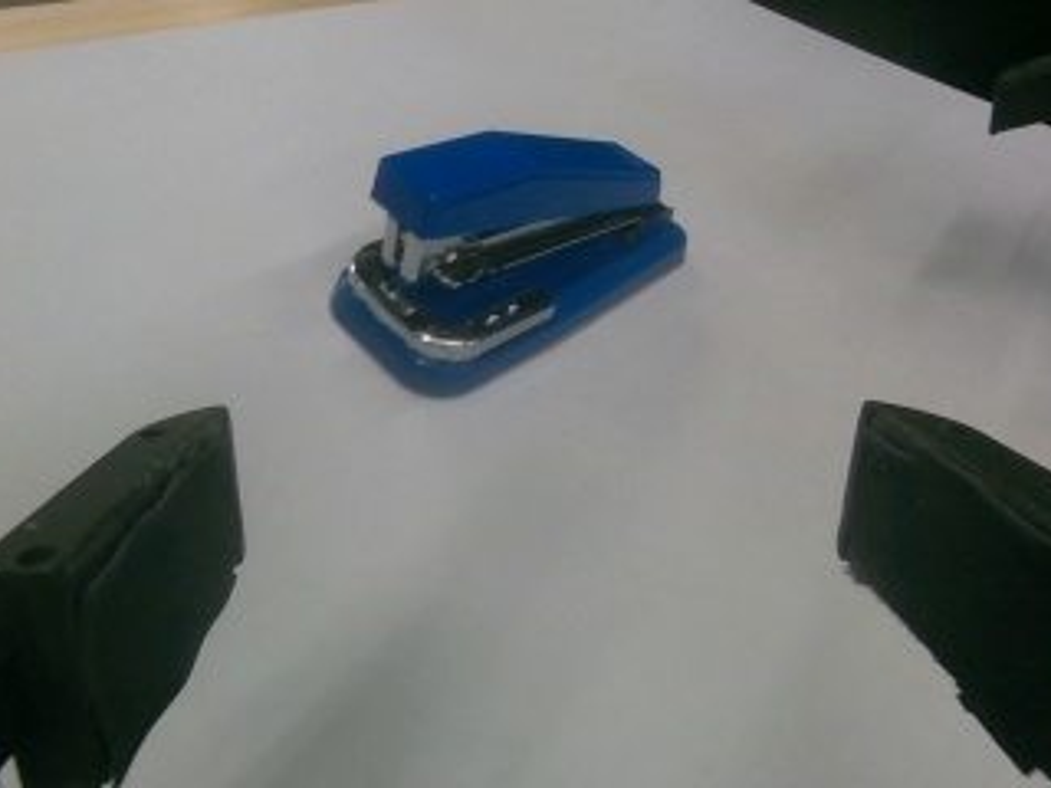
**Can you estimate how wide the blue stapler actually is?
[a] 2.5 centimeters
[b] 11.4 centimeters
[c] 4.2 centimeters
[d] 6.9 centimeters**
[d]

